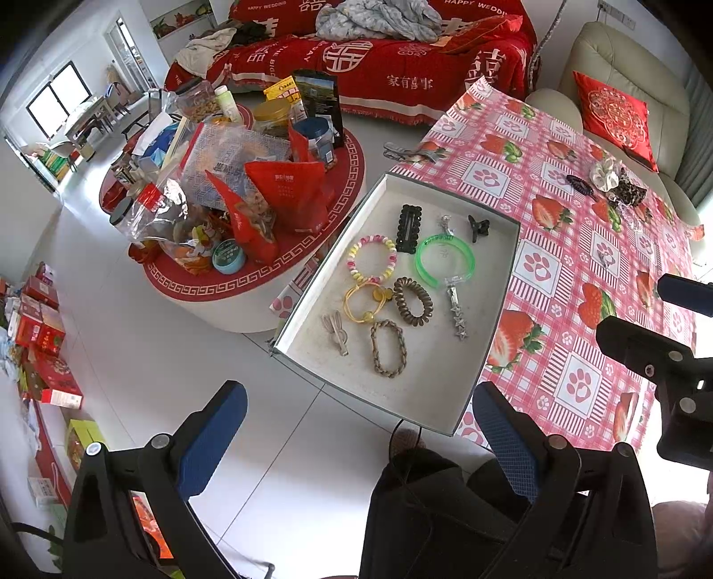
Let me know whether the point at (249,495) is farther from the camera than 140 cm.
nope
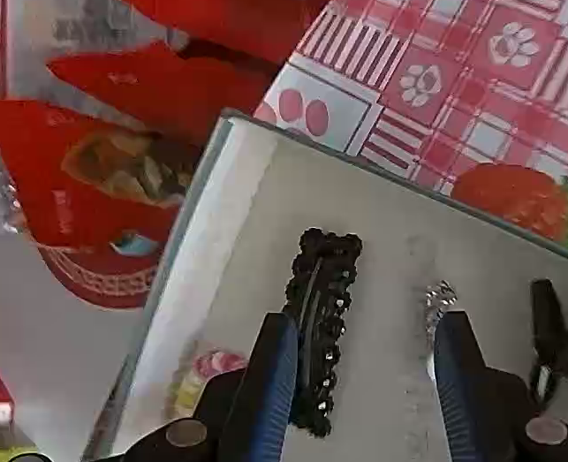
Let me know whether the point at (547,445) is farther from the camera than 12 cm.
nope
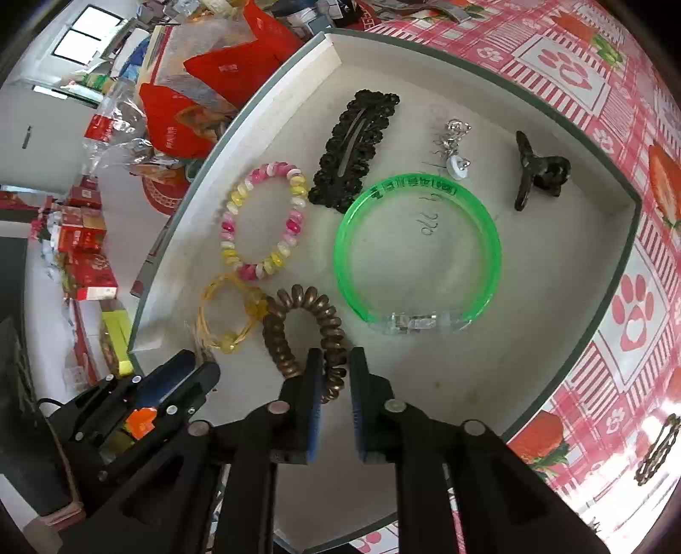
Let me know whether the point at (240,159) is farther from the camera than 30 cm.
nope
